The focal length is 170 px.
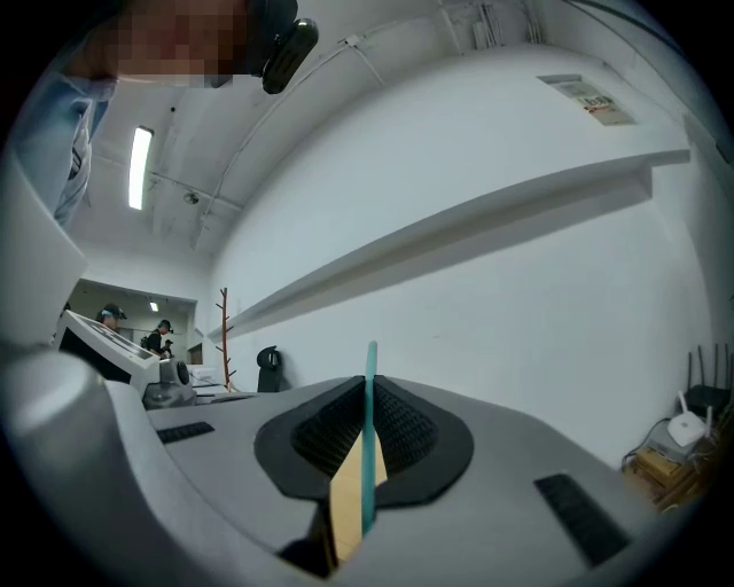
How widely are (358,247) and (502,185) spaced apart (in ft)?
2.03

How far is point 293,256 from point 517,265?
1.15 meters

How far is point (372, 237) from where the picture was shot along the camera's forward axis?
0.72 m

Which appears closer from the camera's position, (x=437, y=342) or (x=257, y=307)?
(x=437, y=342)

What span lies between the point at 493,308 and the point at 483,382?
28.1 centimetres

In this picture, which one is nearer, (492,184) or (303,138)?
(492,184)

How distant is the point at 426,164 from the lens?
64.6 cm

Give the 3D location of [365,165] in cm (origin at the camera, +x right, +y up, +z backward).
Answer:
(-1.8, 69.9, -84.8)

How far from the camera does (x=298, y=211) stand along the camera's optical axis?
1.10m

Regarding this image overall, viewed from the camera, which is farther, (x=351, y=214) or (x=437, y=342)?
(x=351, y=214)

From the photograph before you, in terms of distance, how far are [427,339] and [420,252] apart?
1.276 ft

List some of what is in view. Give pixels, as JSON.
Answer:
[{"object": "straw", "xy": [371, 436]}]

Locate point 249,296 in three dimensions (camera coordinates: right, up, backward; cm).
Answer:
(-100.3, -5.1, -129.1)

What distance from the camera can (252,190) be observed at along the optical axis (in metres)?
1.88

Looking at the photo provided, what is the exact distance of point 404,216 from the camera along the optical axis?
2.149 feet

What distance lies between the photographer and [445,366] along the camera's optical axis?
2.042ft

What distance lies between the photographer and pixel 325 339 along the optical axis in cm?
97.5

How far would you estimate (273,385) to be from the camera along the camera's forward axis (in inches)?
36.80
